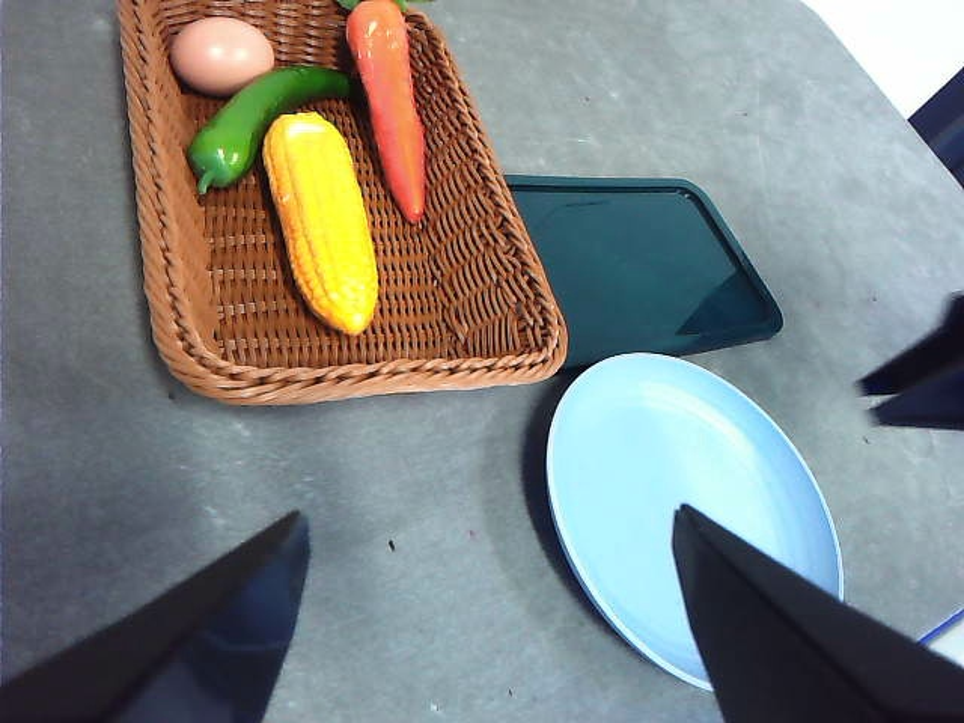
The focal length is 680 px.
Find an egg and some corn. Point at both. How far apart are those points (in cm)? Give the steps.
Egg: at (219, 53), depth ≈ 39.4 cm
Corn: at (317, 192), depth ≈ 35.3 cm
Gap in the image plane ≈ 11.2 cm
Depth gap = 39.4 - 35.3 = 4.1 cm
Total distance = √(gap in the image plane² + depth gap²) = √(11.2² + 4.1²) = 11.9 cm
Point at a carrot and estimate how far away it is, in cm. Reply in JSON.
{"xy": [377, 30], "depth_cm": 42.2}
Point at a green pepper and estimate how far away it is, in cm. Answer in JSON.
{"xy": [222, 151], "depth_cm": 36.0}
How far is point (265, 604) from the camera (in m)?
0.103
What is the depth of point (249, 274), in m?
0.363
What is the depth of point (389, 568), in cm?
32.3
